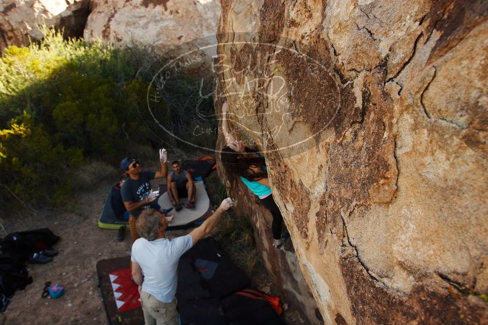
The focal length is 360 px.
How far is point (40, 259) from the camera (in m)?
4.012
